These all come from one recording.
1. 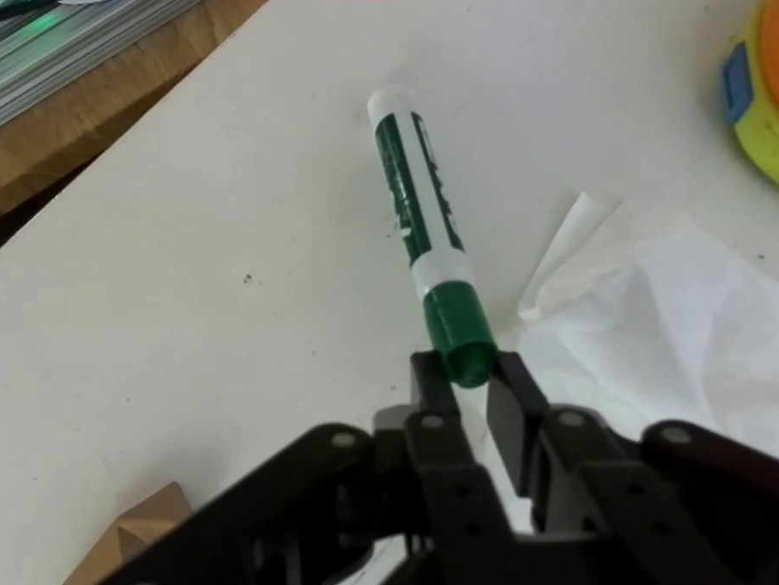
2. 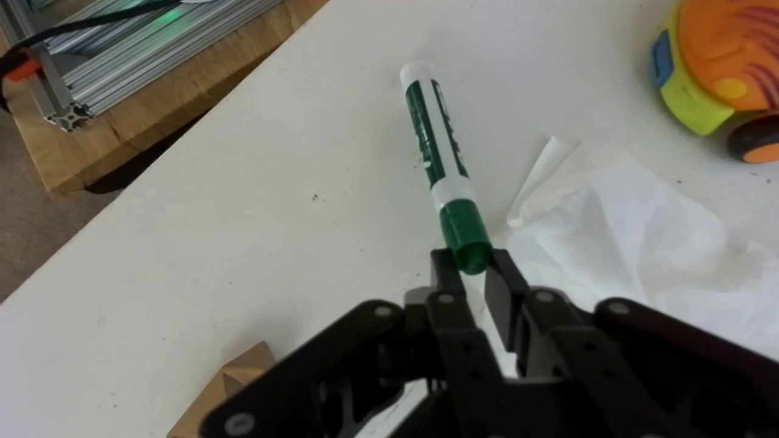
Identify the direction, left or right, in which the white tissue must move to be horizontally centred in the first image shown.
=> left
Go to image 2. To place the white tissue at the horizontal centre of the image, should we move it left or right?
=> left
